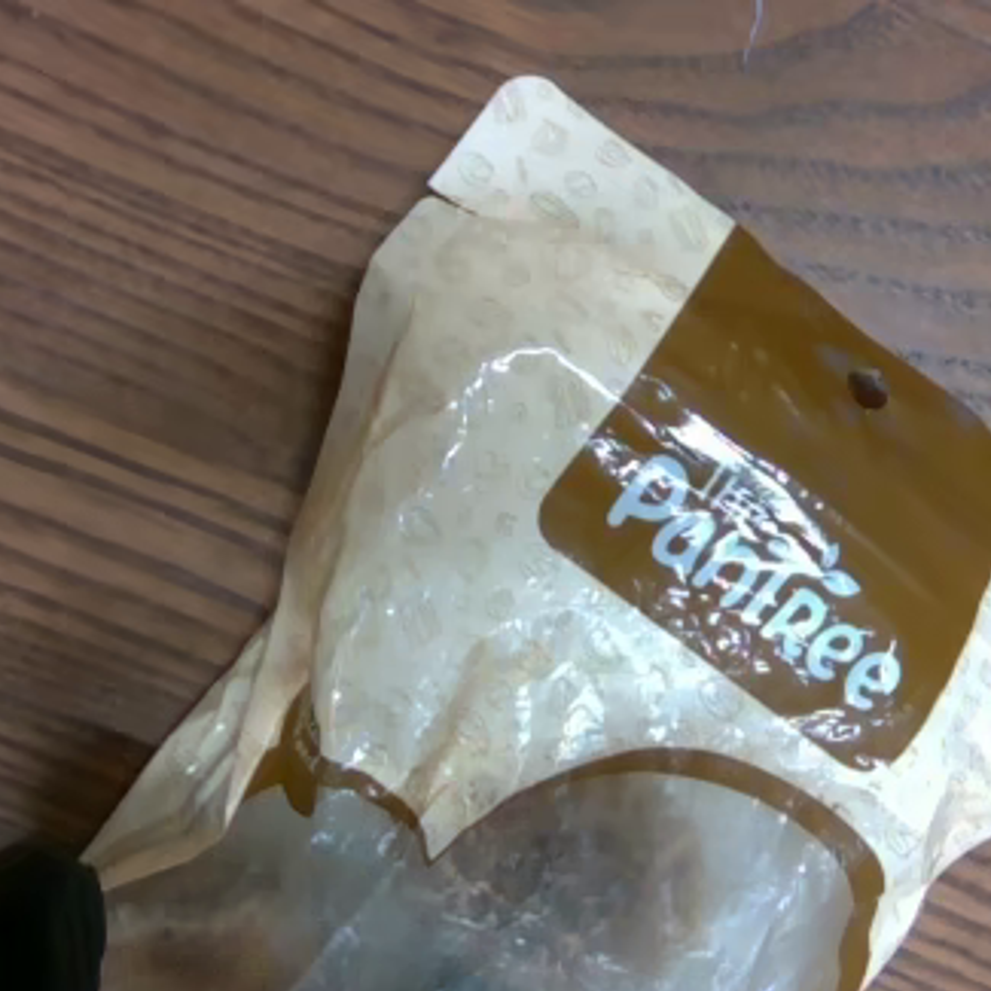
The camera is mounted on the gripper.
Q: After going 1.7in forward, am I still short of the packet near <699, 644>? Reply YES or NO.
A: YES.
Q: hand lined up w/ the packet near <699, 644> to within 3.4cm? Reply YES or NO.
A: YES.
